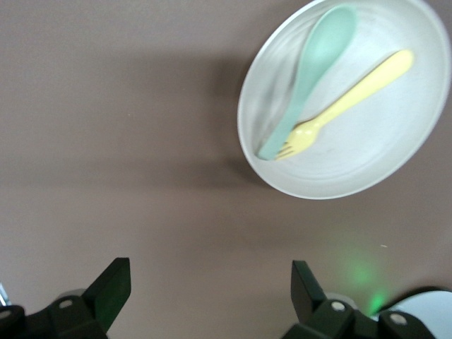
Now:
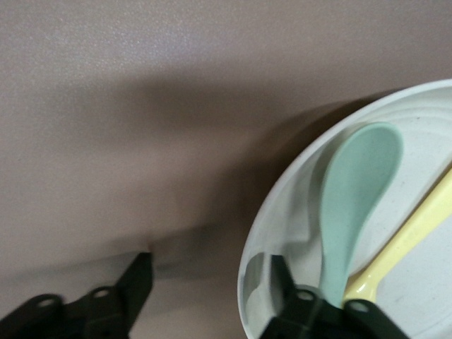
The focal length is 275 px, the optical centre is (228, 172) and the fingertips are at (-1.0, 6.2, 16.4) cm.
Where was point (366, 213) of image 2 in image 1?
[325, 70]
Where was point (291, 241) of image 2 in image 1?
[277, 82]
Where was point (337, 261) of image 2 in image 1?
[300, 96]
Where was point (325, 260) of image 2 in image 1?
[292, 94]
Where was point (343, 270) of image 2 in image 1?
[301, 103]
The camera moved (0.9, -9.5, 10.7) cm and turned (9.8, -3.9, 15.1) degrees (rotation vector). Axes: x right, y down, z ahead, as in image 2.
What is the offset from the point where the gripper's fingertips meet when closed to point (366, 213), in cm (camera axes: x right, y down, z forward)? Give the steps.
Same point in image 1: (325, 70)
Lens distortion: small
Without the rotation = (325, 70) rotated by (-9.8, 3.9, -15.1) degrees = (317, 96)
Shift in y = 96 − 213 = -117 px
Pixels from centre = 96 − 172 = -76 px
Depth = (focal length × move down − pixels from centre × move ahead) ÷ shift = (275 × (-9.5) − (-76) × 10.7) ÷ (-117) = (-2612.5 − (-813.2)) ÷ (-117) = -1799.3 ÷ (-117) = 15.4 cm
Right of the camera = (x − centre x) × depth ÷ focal length = (366 − 228) × 15.4 ÷ 275 = 7.7 cm
Down from the camera = (y − centre y) × depth ÷ focal length = (213 − 172) × 15.4 ÷ 275 = 2.3 cm
From the fingertips = (right, down, depth) − fingertips = (7.7, 2.3, 15.4) − (-1.0, 6.2, 16.4) = (8.7, -3.9, -1.0) cm
Would closing now pinch that exact spot? no
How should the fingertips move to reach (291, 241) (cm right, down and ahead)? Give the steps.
Same point in image 1: (277, 82)
Lens distortion: small
Without the rotation = (277, 82) rotated by (-9.8, 3.9, -15.1) degrees = (275, 119)
Shift in y = 119 − 241 = -122 px
Pixels from centre = 119 − 172 = -53 px
Depth = (focal length × move down − pixels from centre × move ahead) ÷ shift = (275 × (-9.5) − (-53) × 10.7) ÷ (-122) = (-2612.5 − (-567.1)) ÷ (-122) = -2045.4 ÷ (-122) = 16.8 cm
Right of the camera = (x − centre x) × depth ÷ focal length = (291 − 228) × 16.8 ÷ 275 = 3.8 cm
Down from the camera = (y − centre y) × depth ÷ focal length = (241 − 172) × 16.8 ÷ 275 = 4.2 cm
From the fingertips = (right, down, depth) − fingertips = (3.8, 4.2, 16.8) − (-1.0, 6.2, 16.4) = (4.8, -2.0, 0.4) cm
Would closing now pinch that exact spot? no
